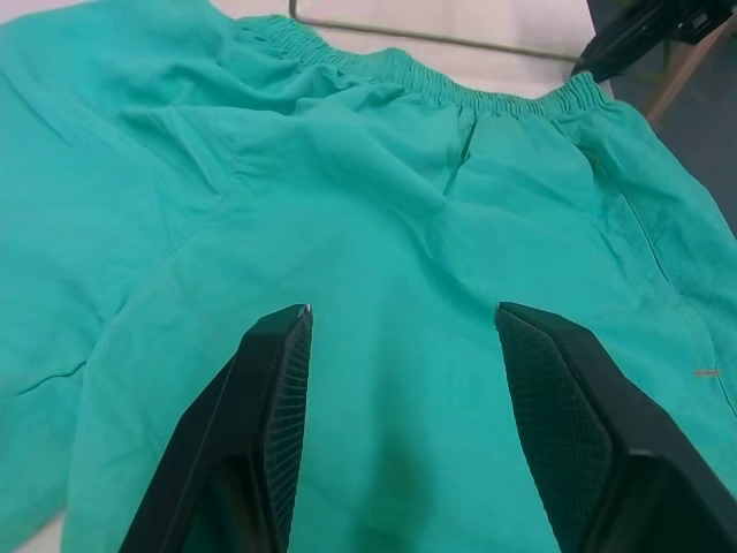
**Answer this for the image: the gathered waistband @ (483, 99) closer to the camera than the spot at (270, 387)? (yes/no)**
no

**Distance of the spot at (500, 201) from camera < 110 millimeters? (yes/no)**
no

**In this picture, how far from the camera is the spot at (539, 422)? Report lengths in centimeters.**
approx. 8.1 centimeters

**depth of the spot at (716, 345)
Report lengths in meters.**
approx. 0.196 meters

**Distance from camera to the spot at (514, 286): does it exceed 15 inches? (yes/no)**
no

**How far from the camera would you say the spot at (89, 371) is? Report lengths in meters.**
approx. 0.146 meters

